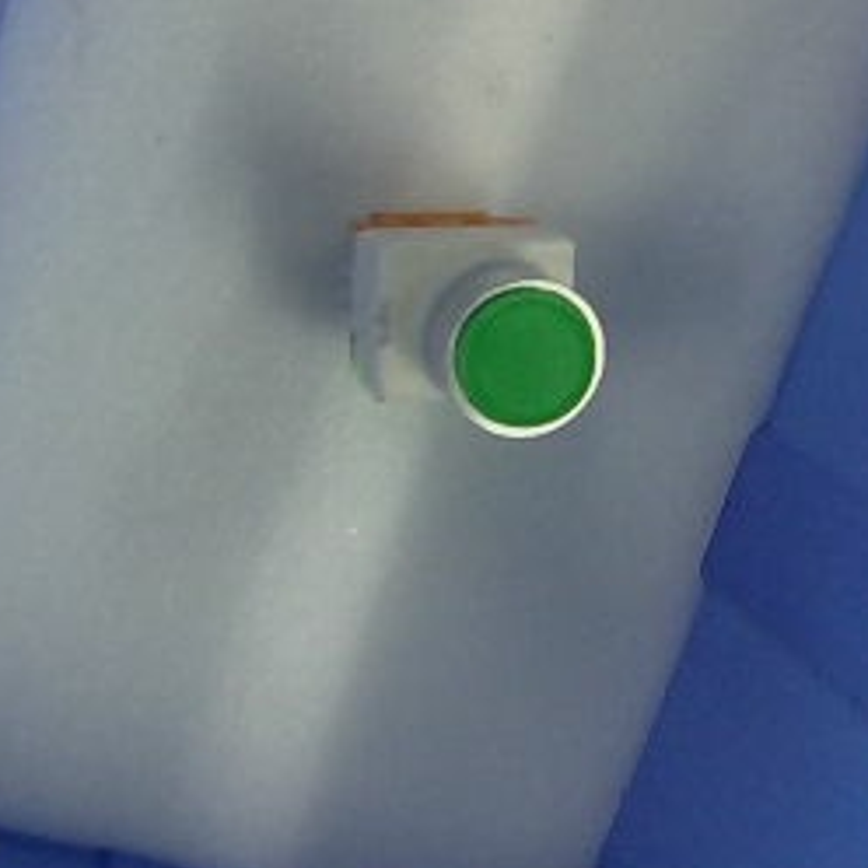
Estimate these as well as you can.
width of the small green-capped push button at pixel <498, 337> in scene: 3 cm
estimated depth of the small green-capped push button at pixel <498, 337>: 33 cm
